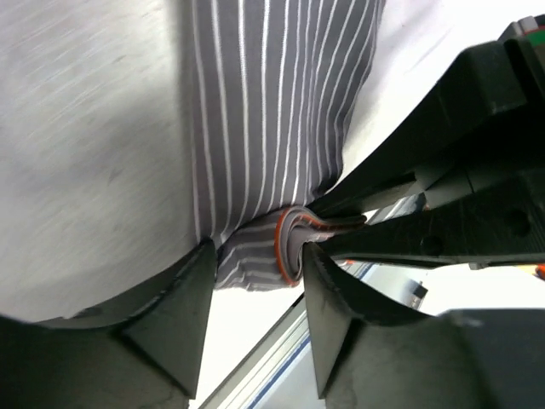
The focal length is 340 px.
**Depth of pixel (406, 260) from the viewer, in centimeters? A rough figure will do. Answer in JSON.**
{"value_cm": 14}

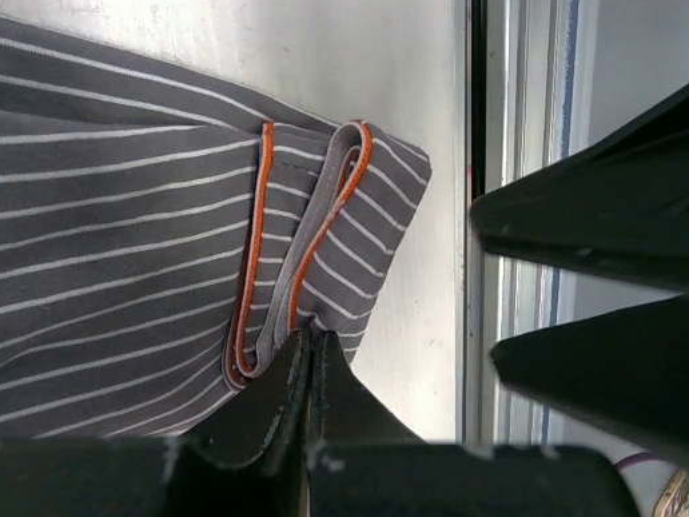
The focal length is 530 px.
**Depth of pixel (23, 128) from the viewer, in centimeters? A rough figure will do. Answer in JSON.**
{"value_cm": 11}

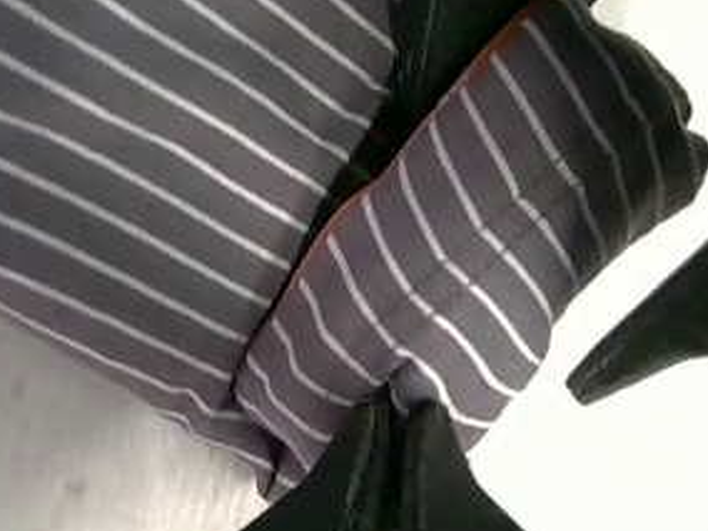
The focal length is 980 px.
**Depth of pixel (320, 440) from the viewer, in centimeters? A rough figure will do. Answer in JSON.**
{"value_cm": 15}

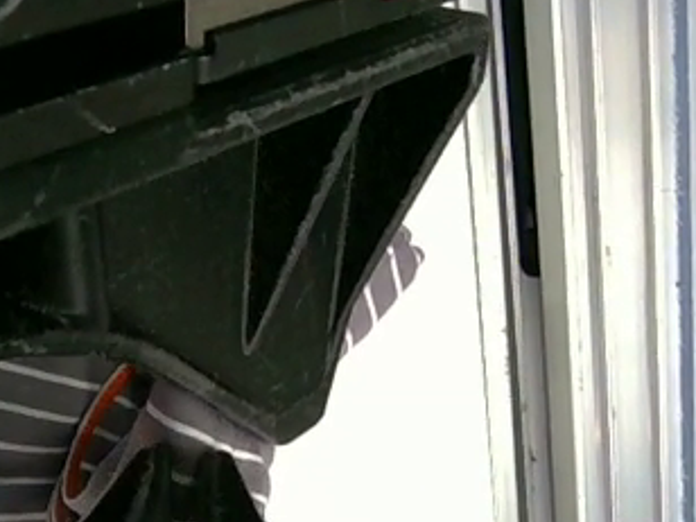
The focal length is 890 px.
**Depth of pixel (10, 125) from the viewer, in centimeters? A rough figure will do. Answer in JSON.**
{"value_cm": 6}

